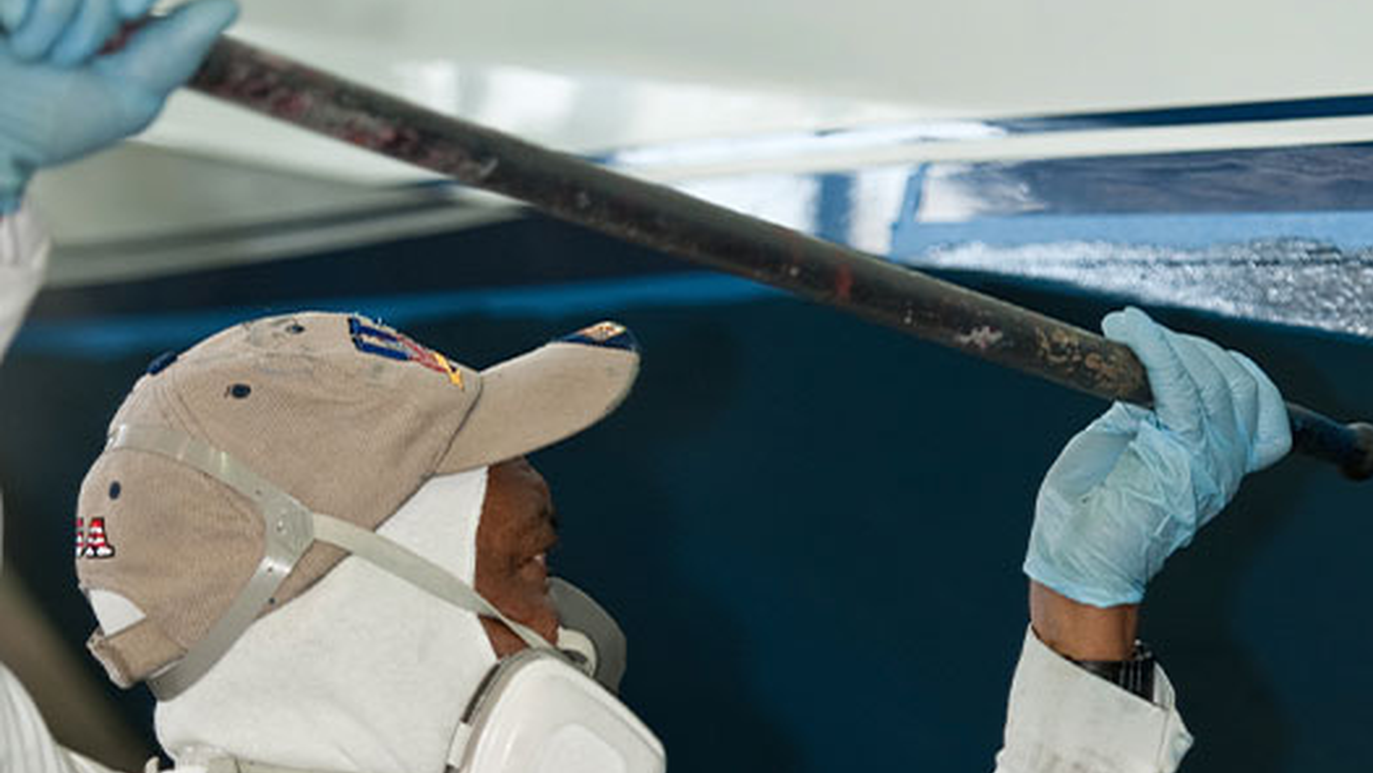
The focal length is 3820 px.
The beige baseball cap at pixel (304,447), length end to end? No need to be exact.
Physically, the beige baseball cap at pixel (304,447) is about 1 foot in length.
